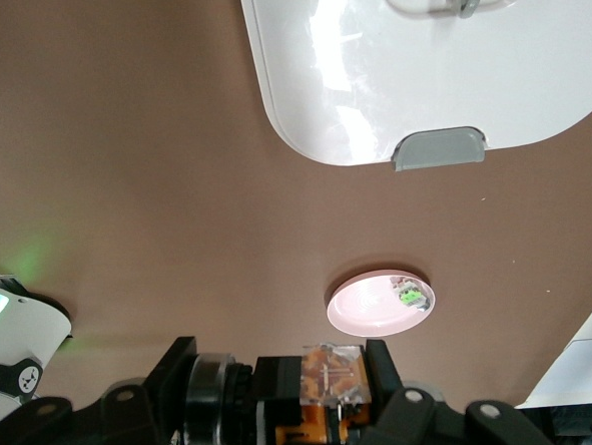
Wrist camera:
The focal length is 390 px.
Let me know the depth of the spot at pixel (402, 379). Tell me briefly.
Looks like 89.7 cm.
Is the switch at (334, 369) more in the foreground than the spot at pixel (207, 175)? Reply YES or NO.
YES
Determine whether the spot at pixel (516, 286) or the spot at pixel (111, 431) is closer to the camera. Answer in a sentence.
I'd say the spot at pixel (111, 431).
Which one is closer up, the spot at pixel (83, 254) or the spot at pixel (389, 15)? Tell me briefly.
The spot at pixel (389, 15).
